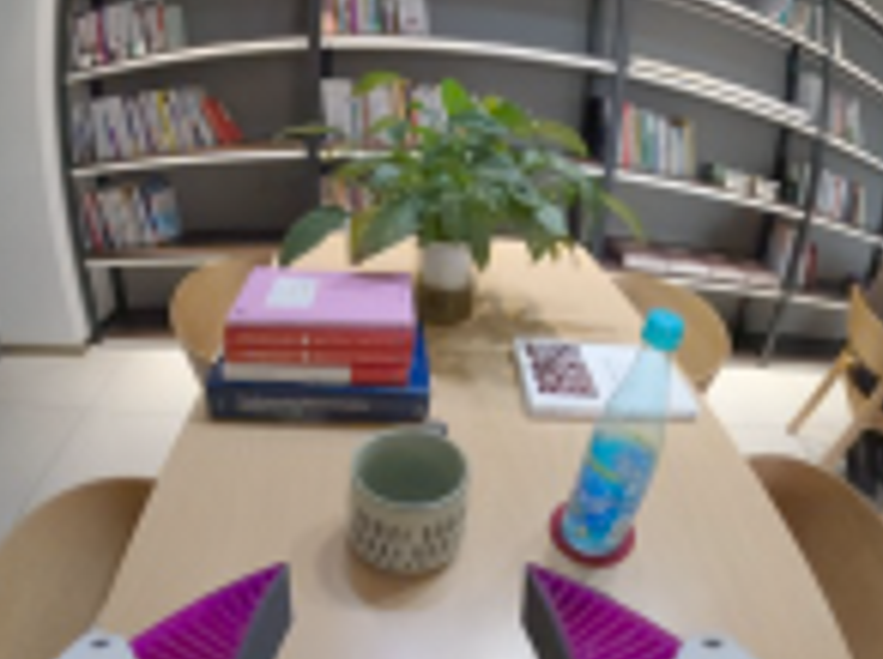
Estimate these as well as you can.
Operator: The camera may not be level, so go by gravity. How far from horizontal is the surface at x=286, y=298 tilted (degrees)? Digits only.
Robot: 1
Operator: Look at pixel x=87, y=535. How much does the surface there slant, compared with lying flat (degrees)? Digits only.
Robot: 68
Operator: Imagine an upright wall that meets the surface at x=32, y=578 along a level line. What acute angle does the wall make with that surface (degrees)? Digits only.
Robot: 27
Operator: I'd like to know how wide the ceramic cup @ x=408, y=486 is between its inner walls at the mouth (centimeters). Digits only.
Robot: 8.9
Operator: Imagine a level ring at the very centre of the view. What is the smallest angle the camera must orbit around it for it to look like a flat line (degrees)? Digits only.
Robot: 28
